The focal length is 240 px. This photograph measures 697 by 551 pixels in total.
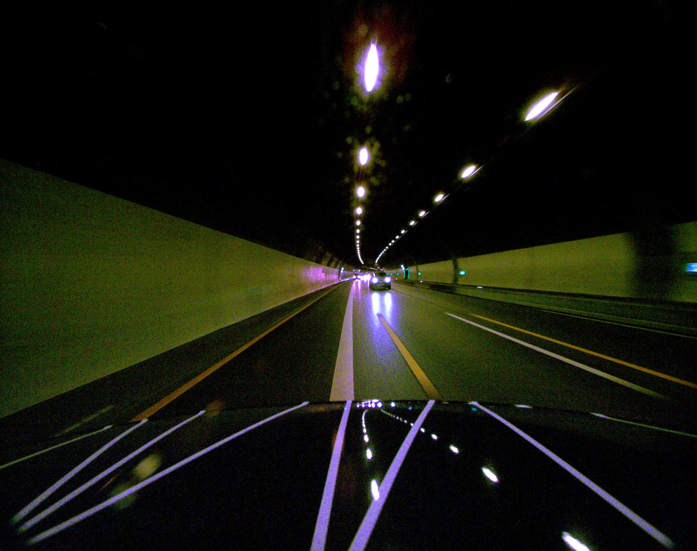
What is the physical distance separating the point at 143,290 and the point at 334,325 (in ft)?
16.6

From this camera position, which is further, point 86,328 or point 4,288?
point 86,328

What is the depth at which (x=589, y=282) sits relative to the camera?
1293cm

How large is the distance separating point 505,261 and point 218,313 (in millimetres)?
21199

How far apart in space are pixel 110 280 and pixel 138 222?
3.88 ft

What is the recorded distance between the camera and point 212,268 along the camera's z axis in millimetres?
7445

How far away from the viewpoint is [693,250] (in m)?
9.00

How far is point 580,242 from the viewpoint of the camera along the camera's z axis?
1328 centimetres

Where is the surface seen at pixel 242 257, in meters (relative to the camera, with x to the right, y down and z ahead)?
(-4.10, -0.78, 9.32)

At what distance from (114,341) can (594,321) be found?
11795 mm

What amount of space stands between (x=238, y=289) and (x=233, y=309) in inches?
34.6

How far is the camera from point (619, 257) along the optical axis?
454 inches

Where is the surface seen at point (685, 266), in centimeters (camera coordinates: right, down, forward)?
(1269, -45, 925)

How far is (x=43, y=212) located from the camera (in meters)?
3.31

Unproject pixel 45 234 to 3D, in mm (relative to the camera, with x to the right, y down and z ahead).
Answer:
(-4173, -596, 3357)

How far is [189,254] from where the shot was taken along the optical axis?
20.9ft

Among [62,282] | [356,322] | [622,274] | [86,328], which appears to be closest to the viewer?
[62,282]

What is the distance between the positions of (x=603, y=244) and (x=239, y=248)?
16927 mm

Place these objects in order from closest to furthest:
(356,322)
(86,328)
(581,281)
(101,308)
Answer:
(86,328)
(101,308)
(356,322)
(581,281)

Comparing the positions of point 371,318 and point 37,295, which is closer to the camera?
point 37,295

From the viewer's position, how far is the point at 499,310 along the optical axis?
985cm

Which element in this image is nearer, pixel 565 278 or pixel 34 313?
pixel 34 313

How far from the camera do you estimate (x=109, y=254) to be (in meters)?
4.27
